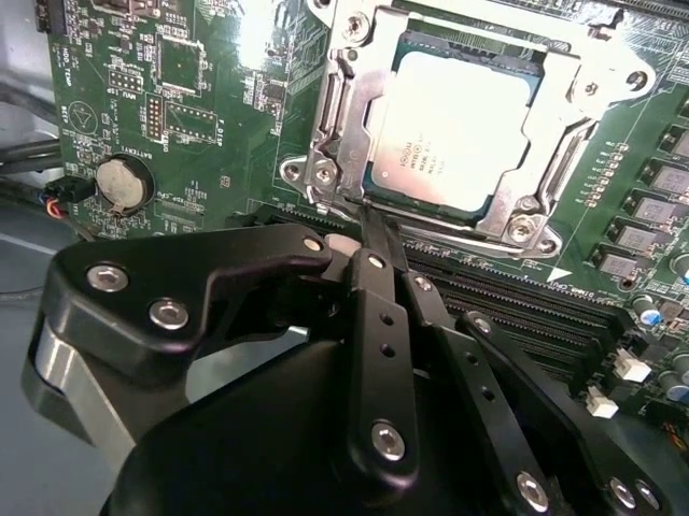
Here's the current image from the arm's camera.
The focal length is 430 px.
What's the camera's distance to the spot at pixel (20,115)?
~188 millimeters
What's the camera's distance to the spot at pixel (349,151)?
~142 millimeters
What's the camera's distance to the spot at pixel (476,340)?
~111 millimeters
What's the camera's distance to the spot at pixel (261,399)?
~68 millimeters
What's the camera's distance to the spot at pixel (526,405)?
~99 millimeters
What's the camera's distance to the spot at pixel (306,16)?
~132 millimeters
